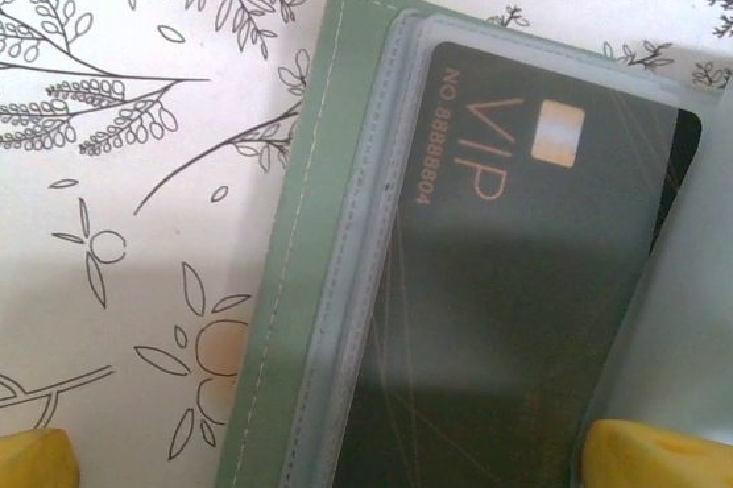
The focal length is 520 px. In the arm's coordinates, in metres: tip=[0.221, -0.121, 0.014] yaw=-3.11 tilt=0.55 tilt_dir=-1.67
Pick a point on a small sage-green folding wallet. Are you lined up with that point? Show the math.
Small sage-green folding wallet: at (272, 339)
Where the gripper would land: (325, 448)
Gap right in the image ≈ -0.009 m
Gap up in the image ≈ 0.019 m
Image right, in the arm's axes = (cos(yaw), sin(yaw)) = (cos(-3.11), sin(-3.11)) = (-1.000, -0.032)
Image up, in the arm's axes = (-sin(yaw), cos(yaw)) = (0.032, -1.000)
Move = gap right * image right + gap up * image up = -0.009 * (-1.000, -0.032) + 0.019 * (0.032, -1.000) = (0.010, -0.019) m
New position = tip + move = (0.221, -0.121) + (0.010, -0.019) = (0.231, -0.140) m
Length of the move = sqrt(0.010^2 + (-0.019)^2) = 0.021 m
Lined up (within 0.02 m)? 0.021 >= 0.02, so no
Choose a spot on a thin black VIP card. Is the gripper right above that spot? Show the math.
Thin black VIP card: at (509, 313)
Where the gripper would land: (325, 448)
Gap right in the image ≈ 0.033 m
Gap up in the image ≈ 0.024 m
Image right, in the arm's axes = (cos(yaw), sin(yaw)) = (cos(-3.11), sin(-3.11)) = (-1.000, -0.032)
Image up, in the arm's axes = (-sin(yaw), cos(yaw)) = (0.032, -1.000)
Move = gap right * image right + gap up * image up = 0.033 * (-1.000, -0.032) + 0.024 * (0.032, -1.000) = (-0.032, -0.025) m
New position = tip + move = (0.221, -0.121) + (-0.032, -0.025) = (0.189, -0.146) m
Length of the move = sqrt((-0.032)^2 + (-0.025)^2) = 0.041 m
Lined up (within 0.02 m)? 0.041 >= 0.02, so no
